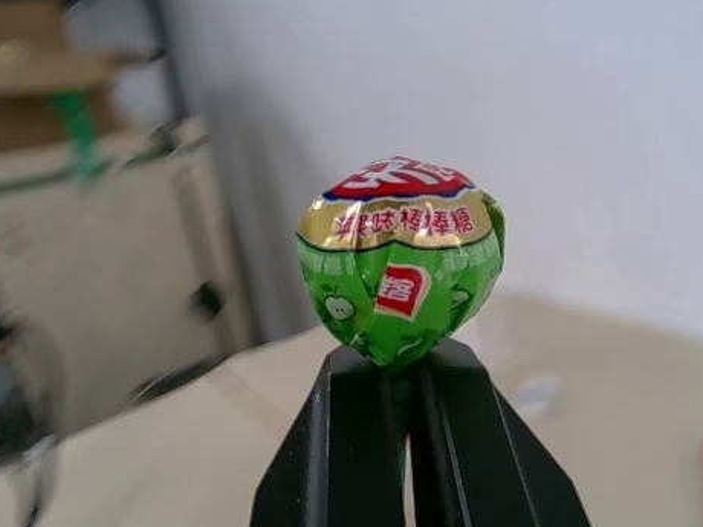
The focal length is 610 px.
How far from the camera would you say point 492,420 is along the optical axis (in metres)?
0.068

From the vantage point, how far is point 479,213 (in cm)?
7.9

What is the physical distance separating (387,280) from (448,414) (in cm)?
1.8

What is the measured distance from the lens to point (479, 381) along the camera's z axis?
0.242ft

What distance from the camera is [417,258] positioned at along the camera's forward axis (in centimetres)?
7.3

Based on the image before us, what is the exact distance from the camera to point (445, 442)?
66 mm

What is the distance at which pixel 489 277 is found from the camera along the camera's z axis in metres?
0.079

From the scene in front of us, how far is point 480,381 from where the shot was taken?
0.074 meters

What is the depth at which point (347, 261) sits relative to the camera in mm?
75

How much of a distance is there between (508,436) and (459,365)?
0.013 m

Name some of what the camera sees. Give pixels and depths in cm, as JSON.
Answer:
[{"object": "green lollipop", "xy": [401, 261], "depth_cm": 7.3}]

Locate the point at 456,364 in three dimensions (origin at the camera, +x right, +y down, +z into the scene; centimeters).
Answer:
(1.3, 1.3, 7.7)

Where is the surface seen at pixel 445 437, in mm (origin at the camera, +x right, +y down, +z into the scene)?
(10, 19, 66)
